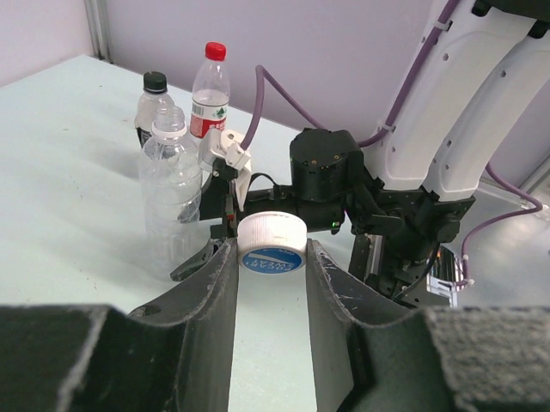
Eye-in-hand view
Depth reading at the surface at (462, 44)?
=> 25.3 cm, roughly.
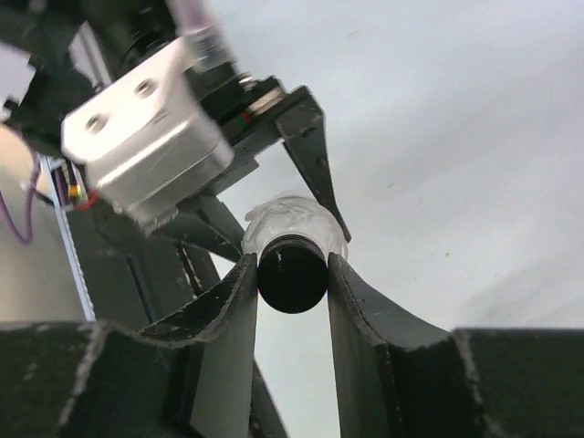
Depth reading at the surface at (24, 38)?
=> 19.3 cm, roughly.
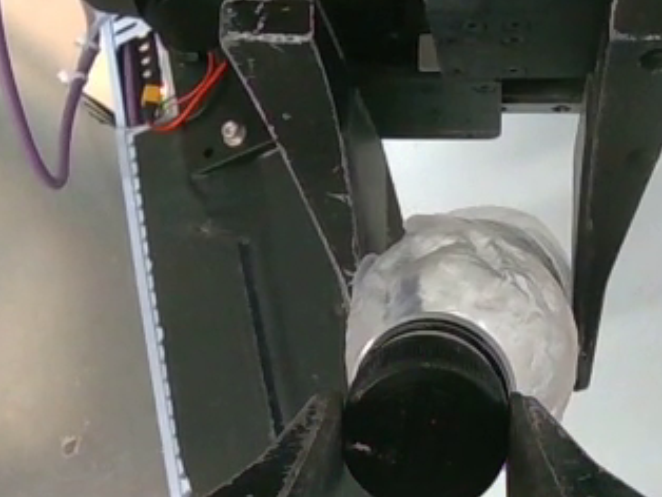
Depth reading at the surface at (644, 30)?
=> 16.6 cm, roughly.
